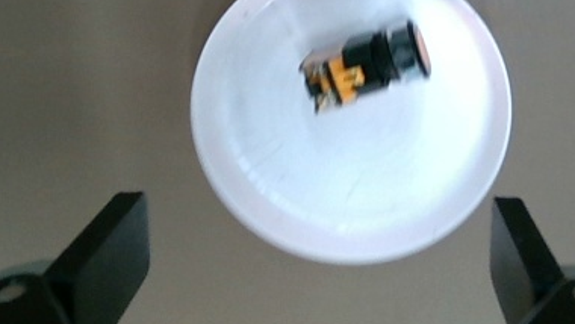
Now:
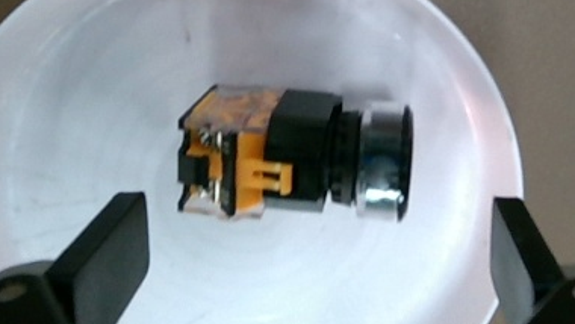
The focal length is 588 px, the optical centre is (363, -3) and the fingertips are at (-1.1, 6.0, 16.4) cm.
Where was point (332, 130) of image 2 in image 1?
[374, 45]
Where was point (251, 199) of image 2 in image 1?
[348, 93]
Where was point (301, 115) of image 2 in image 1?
[357, 43]
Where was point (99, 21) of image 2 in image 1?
[243, 41]
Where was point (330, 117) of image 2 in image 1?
[372, 39]
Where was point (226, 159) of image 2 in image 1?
[328, 78]
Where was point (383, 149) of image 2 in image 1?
[401, 44]
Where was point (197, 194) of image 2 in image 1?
[321, 101]
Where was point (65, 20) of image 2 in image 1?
[227, 47]
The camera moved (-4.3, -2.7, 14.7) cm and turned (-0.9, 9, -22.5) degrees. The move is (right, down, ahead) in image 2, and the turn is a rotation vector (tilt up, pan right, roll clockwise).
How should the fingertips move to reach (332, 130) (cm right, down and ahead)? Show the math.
Same point in image 1: (374, 45)
Lens distortion: small
Without the rotation = (374, 45) rotated by (0.9, -9, 22.5) degrees = (266, 19)
Shift in y = 19 − 130 = -111 px
Pixels from centre = 19 − (-3) = 22 px
Depth = (focal length × move down − pixels from centre × move ahead) ÷ shift = (588 × (-2.7) − 22 × 14.7) ÷ (-111) = (-1587.6 − 323.4) ÷ (-111) = -1911 ÷ (-111) = 17.2 cm
Right of the camera = (x − centre x) × depth ÷ focal length = (332 − 363) × 17.2 ÷ 588 = -0.9 cm
Down from the camera = (y − centre y) × depth ÷ focal length = (130 − (-3)) × 17.2 ÷ 588 = 3.9 cm
Offset = (right, down, depth) − fingertips = (-0.9, 3.9, 17.2) − (-1.1, 6.0, 16.4) = (0.2, -2.1, 0.8) cm
Between the fingers? no
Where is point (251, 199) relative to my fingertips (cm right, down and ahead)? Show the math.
Same point in image 1: (348, 93)
Lens distortion: small
Without the rotation = (348, 93) rotated by (0.9, -9, 22.5) degrees = (222, 54)
Shift in y = 54 − 199 = -145 px
Pixels from centre = 54 − (-3) = 57 px
Depth = (focal length × move down − pixels from centre × move ahead) ÷ shift = (588 × (-2.7) − 57 × 14.7) ÷ (-145) = (-1587.6 − 837.9) ÷ (-145) = -2425.5 ÷ (-145) = 16.7 cm
Right of the camera = (x − centre x) × depth ÷ focal length = (251 − 363) × 16.7 ÷ 588 = -3.2 cm
Down from the camera = (y − centre y) × depth ÷ focal length = (199 − (-3)) × 16.7 ÷ 588 = 5.7 cm
Offset = (right, down, depth) − fingertips = (-3.2, 5.7, 16.7) − (-1.1, 6.0, 16.4) = (-2.1, -0.3, 0.3) cm
Between the fingers? maybe
